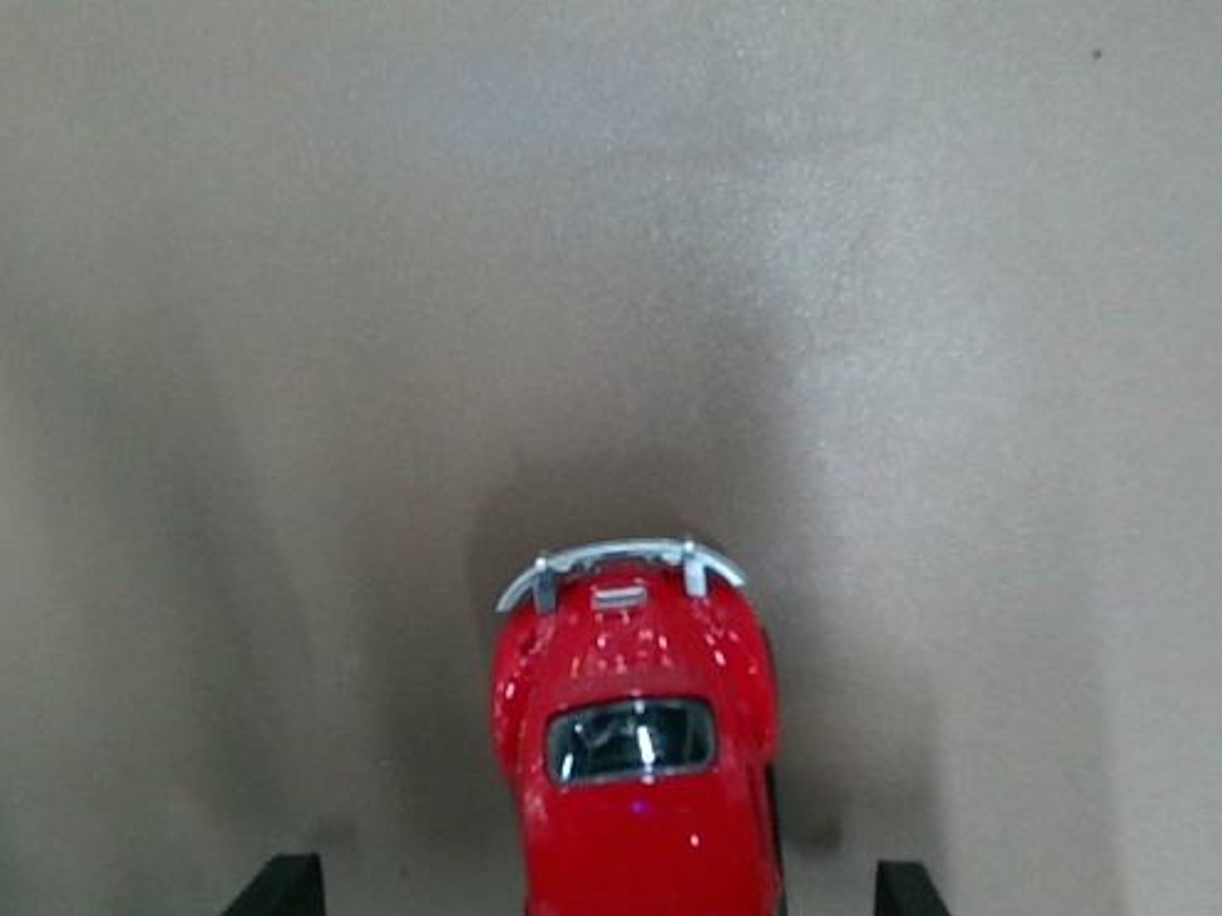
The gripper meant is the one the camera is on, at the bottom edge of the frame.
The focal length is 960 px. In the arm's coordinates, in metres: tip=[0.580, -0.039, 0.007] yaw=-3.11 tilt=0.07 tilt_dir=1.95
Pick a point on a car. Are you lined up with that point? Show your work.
Car: pixel (630, 660)
Going straight down, the gripper lands at: (609, 887)
Offset right in the picture ≈ 0.004 m
Offset up in the picture ≈ 0.046 m
Picture right, in the arm's axes = (cos(yaw), sin(yaw)) = (cos(-3.11), sin(-3.11)) = (-1.000, -0.032)
Picture up, in the arm's axes = (-sin(yaw), cos(yaw)) = (0.032, -1.000)
Move = offset right × picture right + offset up × picture up = 0.004 × (-1.000, -0.032) + 0.046 × (0.032, -1.000) = (-0.003, -0.046) m
Goal = tip + move = (0.580, -0.039) + (-0.003, -0.046) = (0.577, -0.085) m
Distance to move = √((-0.003)² + (-0.046)²) = 0.046 m
Lined up (within 0.02 m)? 0.046 ≥ 0.02, so no
